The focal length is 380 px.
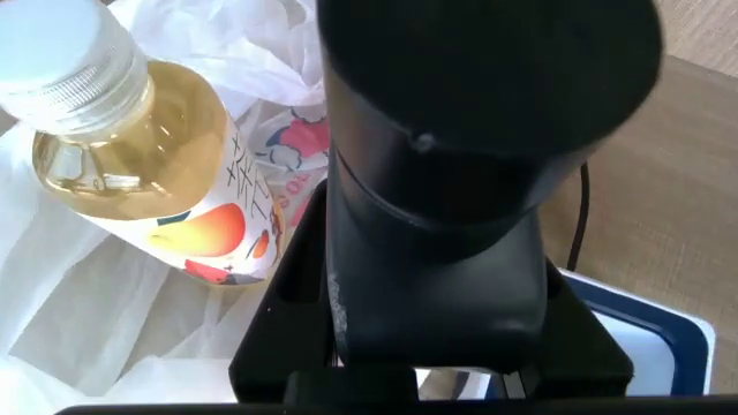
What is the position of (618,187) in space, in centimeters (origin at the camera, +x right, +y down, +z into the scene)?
(19.0, -1.4, 28.1)

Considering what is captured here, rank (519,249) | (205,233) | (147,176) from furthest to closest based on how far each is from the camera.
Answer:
1. (205,233)
2. (147,176)
3. (519,249)

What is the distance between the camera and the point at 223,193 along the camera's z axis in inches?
6.15

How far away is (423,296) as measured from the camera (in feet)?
0.223

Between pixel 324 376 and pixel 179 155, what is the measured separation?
10.3 cm

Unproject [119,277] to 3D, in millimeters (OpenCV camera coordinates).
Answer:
(-167, 48, 252)

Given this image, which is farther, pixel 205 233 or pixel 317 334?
pixel 205 233

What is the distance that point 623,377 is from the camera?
6.9cm

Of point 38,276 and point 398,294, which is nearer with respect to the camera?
point 398,294

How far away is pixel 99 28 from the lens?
102mm

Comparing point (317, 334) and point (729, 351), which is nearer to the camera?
point (317, 334)

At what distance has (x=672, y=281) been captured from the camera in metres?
0.246

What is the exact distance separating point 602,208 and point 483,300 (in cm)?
25.6

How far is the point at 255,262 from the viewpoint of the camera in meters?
0.212

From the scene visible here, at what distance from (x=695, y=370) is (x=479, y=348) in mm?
162

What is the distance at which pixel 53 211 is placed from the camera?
0.239 metres

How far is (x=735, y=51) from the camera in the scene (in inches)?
12.02

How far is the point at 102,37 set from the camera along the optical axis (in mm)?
103

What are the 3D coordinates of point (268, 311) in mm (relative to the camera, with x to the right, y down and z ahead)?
(-21, 23, 79)

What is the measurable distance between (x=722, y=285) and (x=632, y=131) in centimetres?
12.9

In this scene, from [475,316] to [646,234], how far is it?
26.5cm

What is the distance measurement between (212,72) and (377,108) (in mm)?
276

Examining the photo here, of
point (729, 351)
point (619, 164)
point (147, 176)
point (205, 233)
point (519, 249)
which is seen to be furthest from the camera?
point (619, 164)
